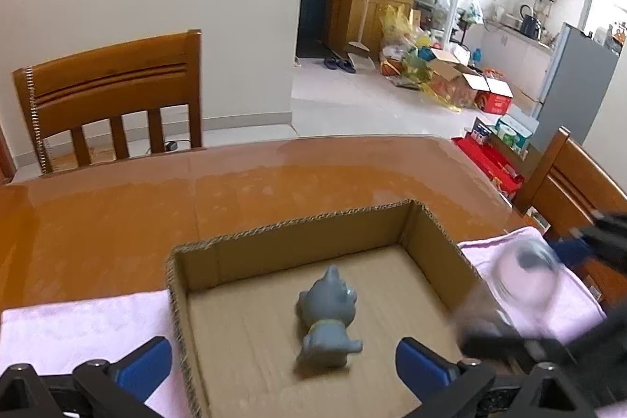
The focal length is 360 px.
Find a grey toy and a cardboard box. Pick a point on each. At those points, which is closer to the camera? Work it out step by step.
Grey toy: at (326, 307), depth ≈ 27.4 cm
Cardboard box: at (493, 100), depth ≈ 268.1 cm
Comparison: 27.4 < 268.1
Closer to the camera: grey toy
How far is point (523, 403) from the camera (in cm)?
6.5
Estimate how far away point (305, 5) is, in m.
3.148
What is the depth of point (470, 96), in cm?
266.2
